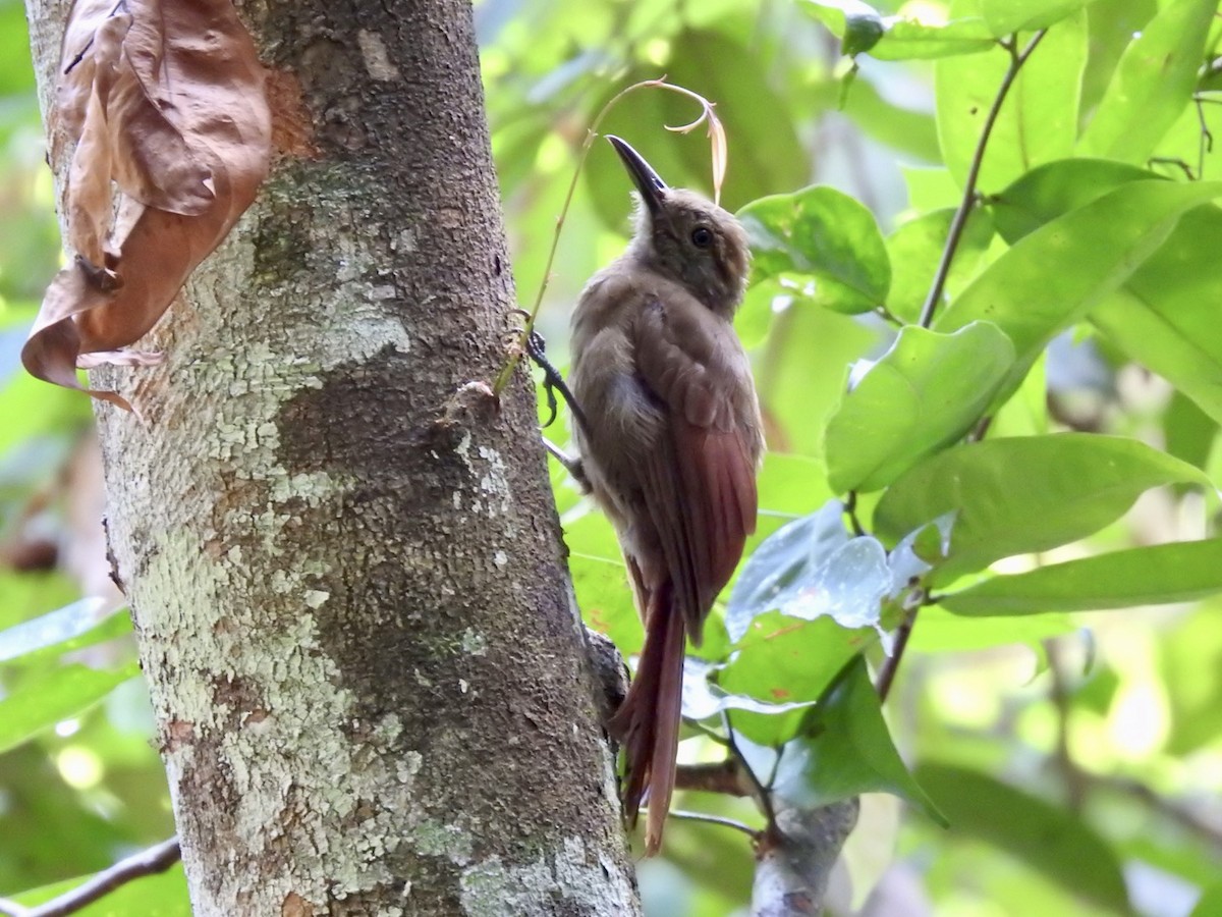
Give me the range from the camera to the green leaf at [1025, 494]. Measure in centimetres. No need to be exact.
Somewhere near 51 cm.
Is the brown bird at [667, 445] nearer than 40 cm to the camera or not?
No.
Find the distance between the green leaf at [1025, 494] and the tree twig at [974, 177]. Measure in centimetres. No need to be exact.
The distance is about 9 cm.
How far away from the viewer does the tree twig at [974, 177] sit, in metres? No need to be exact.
About 0.55 m from the camera.
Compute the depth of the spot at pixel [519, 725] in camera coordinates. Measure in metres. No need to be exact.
The depth is 0.42 m.
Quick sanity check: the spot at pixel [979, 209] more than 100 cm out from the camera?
No.
